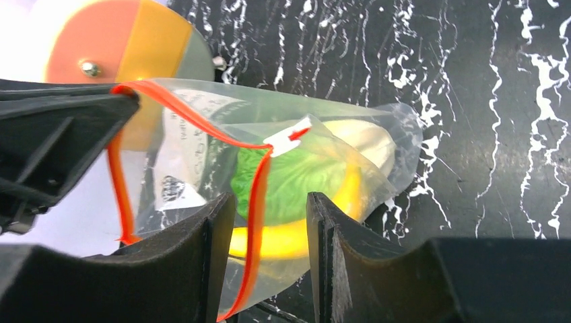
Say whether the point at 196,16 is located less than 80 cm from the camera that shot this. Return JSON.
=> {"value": true}
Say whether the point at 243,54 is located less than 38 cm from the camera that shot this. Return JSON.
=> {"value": false}
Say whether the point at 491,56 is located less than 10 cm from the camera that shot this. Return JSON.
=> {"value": false}
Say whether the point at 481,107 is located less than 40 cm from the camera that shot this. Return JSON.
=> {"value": true}
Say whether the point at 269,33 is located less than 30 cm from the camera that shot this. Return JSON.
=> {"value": false}
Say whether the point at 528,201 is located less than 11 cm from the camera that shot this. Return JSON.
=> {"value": false}
